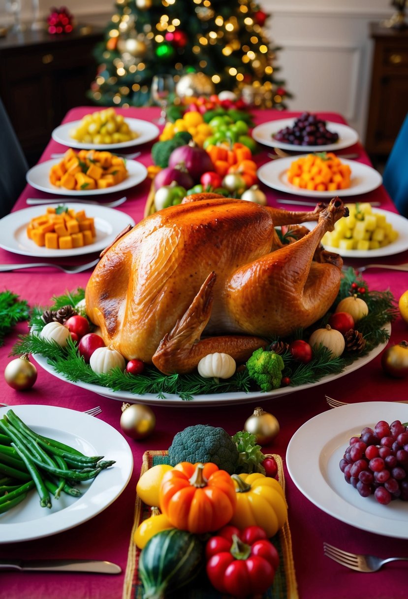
I want the one farther from the camera, the roasted turkey or the dinner fork at (x=74, y=200).
dinner fork
Estimate the real-world distance between the silver cutlery at (x=312, y=203) and the roasted turkey at (x=211, y=282). (Unit: m)
0.74
Is it more than 2.3 metres from the camera to the green bean at (x=47, y=440)?
nope
